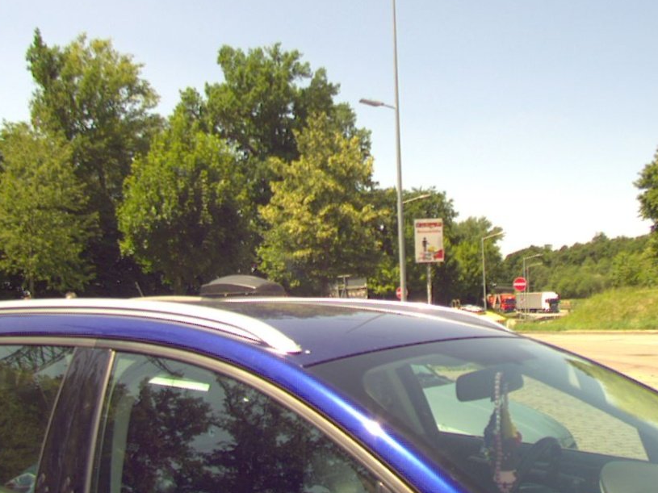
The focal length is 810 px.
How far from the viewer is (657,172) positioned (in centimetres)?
5069

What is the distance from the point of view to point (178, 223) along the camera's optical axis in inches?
1341

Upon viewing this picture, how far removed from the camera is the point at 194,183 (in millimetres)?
34913

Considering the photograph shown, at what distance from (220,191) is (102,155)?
14.2m

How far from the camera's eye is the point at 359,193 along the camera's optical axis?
2464 cm

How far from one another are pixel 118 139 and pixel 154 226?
16059 millimetres

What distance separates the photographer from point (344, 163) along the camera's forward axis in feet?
80.5

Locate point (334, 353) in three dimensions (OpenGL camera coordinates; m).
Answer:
(0.01, -0.34, -2.57)

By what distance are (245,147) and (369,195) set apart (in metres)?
49.9

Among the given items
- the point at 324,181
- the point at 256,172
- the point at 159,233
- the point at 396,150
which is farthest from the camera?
the point at 256,172

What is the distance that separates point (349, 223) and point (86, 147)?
24.2m

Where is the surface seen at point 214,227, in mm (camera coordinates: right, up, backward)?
(-5126, 830, -35624)

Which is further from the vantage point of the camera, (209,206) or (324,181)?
(209,206)

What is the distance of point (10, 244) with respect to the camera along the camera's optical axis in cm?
3265

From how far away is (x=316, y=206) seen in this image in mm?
25025

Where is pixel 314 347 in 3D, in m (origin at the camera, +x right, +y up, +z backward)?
(-0.05, -0.31, -2.55)

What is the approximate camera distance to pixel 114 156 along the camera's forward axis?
5320 cm

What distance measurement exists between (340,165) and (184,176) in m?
12.1

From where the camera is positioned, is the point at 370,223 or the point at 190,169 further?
the point at 190,169

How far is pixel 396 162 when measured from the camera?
90.0 ft

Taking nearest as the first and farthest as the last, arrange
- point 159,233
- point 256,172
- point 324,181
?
point 324,181 < point 159,233 < point 256,172

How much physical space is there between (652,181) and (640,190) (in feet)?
4.15

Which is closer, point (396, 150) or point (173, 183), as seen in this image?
point (396, 150)
